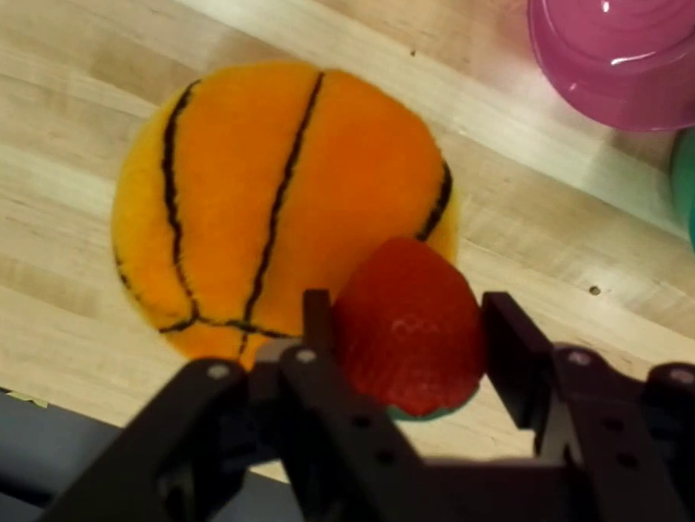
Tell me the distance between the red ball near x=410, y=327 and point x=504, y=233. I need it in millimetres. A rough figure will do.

Point x=504, y=233 lies at a distance from the red ball near x=410, y=327 of about 201 mm.

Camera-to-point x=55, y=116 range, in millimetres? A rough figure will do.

The camera sees point x=55, y=116 at a depth of 291 mm.

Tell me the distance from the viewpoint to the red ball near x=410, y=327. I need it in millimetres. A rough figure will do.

In camera coordinates, the red ball near x=410, y=327 has a depth of 142 mm.

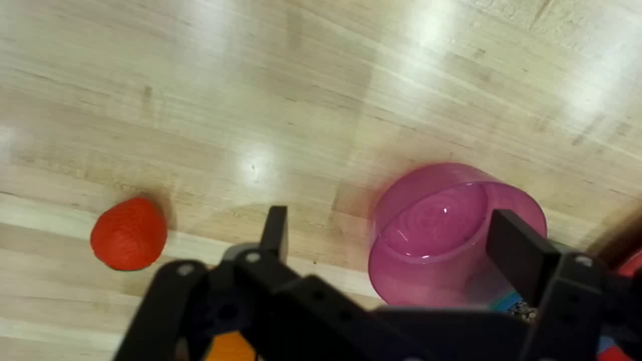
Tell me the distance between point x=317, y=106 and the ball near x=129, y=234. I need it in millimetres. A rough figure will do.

The ball near x=129, y=234 lies at a distance from point x=317, y=106 of about 139 mm.

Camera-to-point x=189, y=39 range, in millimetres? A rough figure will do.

The camera sees point x=189, y=39 at a depth of 203 mm.

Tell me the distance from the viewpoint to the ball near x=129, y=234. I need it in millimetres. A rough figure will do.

In camera coordinates, the ball near x=129, y=234 has a depth of 224 mm.

